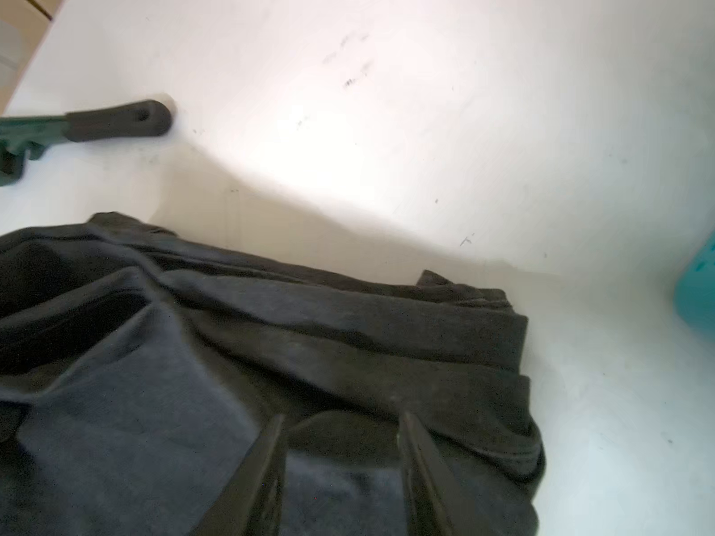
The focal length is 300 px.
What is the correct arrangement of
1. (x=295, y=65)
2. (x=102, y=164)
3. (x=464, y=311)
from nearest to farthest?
1. (x=464, y=311)
2. (x=295, y=65)
3. (x=102, y=164)

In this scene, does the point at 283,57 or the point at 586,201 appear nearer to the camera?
the point at 586,201

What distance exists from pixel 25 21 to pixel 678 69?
21.24 inches

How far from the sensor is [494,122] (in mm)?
179

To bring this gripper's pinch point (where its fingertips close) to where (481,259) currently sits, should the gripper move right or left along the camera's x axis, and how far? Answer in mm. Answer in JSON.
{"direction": "right", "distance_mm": 77}

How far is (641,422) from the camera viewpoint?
0.522 ft

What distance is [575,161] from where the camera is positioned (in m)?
0.17

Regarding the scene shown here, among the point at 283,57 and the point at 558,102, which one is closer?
the point at 558,102

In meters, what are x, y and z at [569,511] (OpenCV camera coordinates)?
(0.107, 0.117, 0.163)

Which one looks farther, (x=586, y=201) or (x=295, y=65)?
(x=295, y=65)

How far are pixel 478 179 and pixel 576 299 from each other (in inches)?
3.09

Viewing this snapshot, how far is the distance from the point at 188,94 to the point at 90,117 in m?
0.09

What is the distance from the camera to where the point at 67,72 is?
25.3 centimetres

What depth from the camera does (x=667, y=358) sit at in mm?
158

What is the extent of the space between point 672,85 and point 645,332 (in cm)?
12.1

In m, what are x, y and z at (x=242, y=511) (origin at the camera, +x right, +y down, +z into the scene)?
(-0.023, 0.044, 0.058)

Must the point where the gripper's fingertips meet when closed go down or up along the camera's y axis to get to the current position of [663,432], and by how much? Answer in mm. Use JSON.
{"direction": "down", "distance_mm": 27}

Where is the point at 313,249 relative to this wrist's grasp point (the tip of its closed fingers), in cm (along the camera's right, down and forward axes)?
(-2.2, -6.0, 9.9)

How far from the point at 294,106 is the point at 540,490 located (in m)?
0.26

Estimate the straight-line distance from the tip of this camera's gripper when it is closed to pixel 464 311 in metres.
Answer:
0.09

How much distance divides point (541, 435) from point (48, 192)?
0.40 m

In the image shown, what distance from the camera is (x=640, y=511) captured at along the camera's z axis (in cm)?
15.7

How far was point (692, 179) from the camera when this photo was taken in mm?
160

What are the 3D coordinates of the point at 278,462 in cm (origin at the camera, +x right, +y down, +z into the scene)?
(-2.2, 5.1, 8.3)

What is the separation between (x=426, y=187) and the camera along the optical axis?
0.603 ft

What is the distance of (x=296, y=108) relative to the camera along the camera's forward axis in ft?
0.67

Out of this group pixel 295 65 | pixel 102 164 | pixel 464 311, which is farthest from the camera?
pixel 102 164
